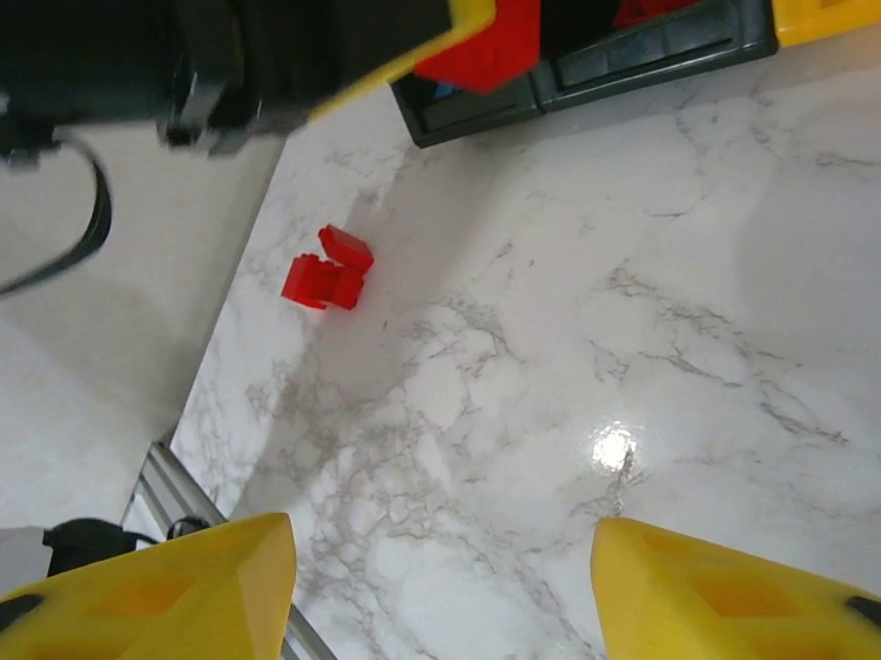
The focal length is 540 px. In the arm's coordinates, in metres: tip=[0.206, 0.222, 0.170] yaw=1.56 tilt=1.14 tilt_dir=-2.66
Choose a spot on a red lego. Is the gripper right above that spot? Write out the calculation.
Red lego: pixel (500, 54)
Going straight down, the gripper lands at: (761, 587)
Gap right in the picture: about -0.007 m
Gap up in the picture: about 0.180 m
Picture right, in the arm's axes = (cos(yaw), sin(yaw)) = (cos(1.56), sin(1.56)) = (0.011, 1.000)
Picture up, in the arm's axes = (-sin(yaw), cos(yaw)) = (-1.000, 0.011)
Move = gap right * picture right + gap up * picture up = -0.007 * (0.011, 1.000) + 0.180 * (-1.000, 0.011) = (-0.180, -0.005) m
Target = tip + move = (0.206, 0.222) + (-0.180, -0.005) = (0.026, 0.217) m
Distance to move = sqrt((-0.180)^2 + (-0.005)^2) = 0.180 m
Lined up (within 0.02 m)? 0.180 >= 0.02, so no
